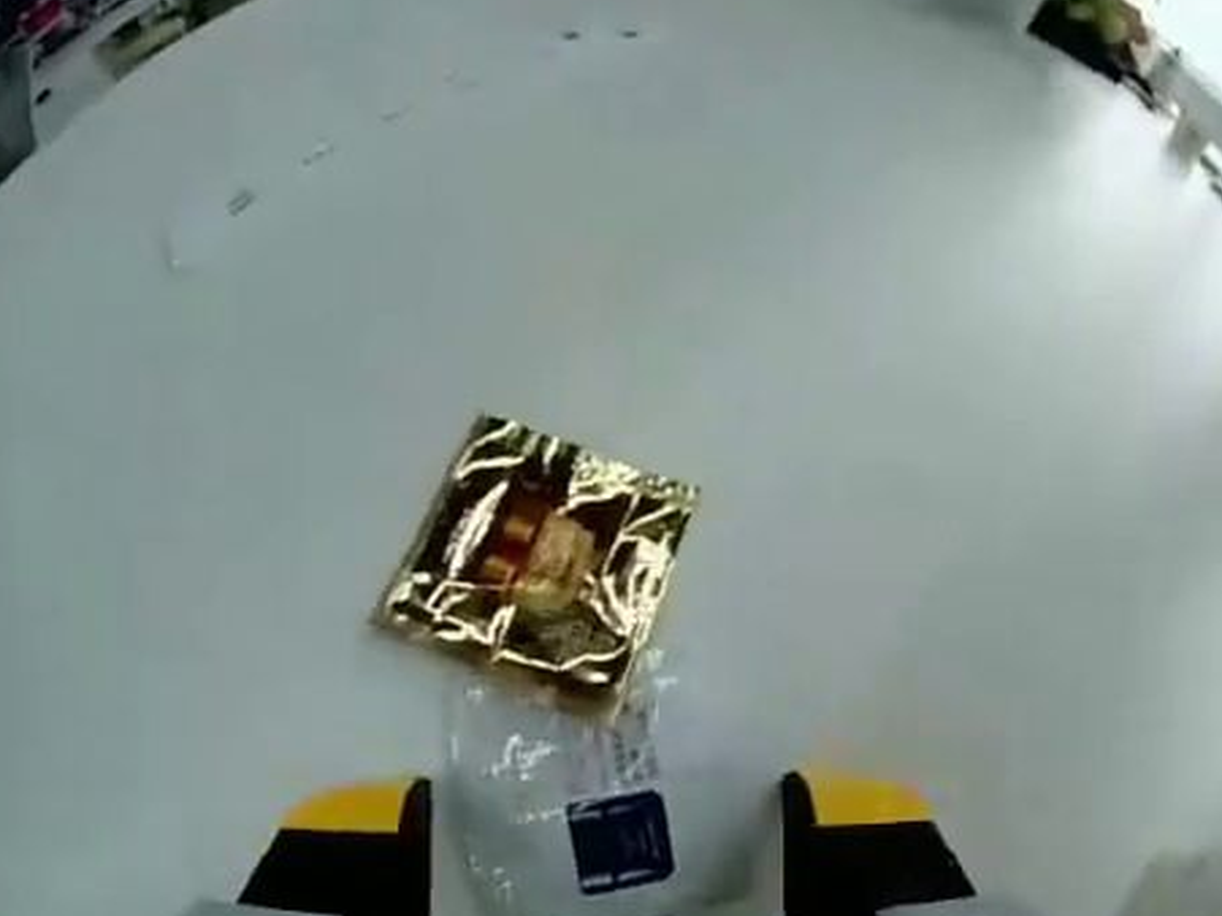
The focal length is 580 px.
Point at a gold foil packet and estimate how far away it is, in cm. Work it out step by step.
Location: (537, 567)
Edge pixels: (428, 513), (661, 603)
Apparent size = sqrt((661 - 428)^2 + (603 - 513)^2) = 250 px
Real size: about 6.2 cm
Depth = focal length * real size / apparent size = 580 * 6.2 / 250 = 14.4 cm
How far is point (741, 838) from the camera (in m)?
0.12
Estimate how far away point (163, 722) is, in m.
0.13
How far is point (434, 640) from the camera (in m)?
0.13
